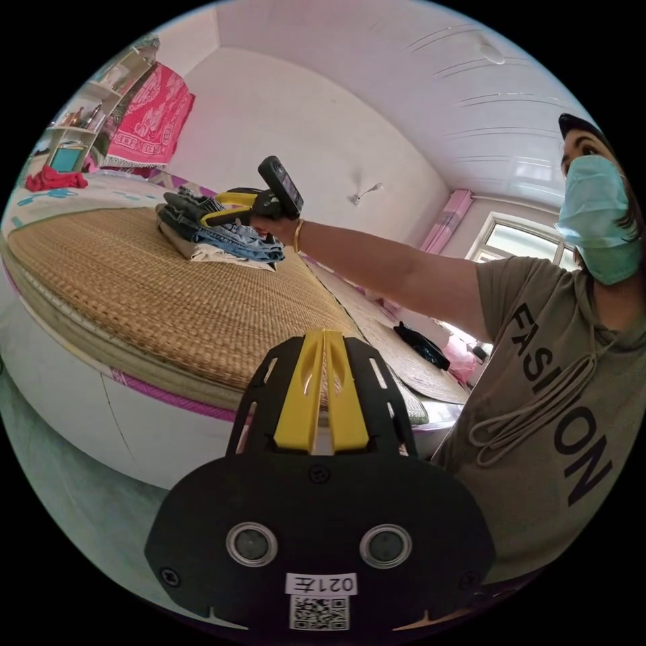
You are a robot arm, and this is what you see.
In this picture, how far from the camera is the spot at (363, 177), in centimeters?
Estimated at 233.1 cm.
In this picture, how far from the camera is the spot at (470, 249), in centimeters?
Estimated at 242.8 cm.
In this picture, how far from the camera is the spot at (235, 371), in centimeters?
Estimated at 24.9 cm.
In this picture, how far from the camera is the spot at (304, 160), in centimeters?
Estimated at 203.2 cm.
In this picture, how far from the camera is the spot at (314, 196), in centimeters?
Estimated at 234.5 cm.
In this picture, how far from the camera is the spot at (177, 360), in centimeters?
Estimated at 20.0 cm.
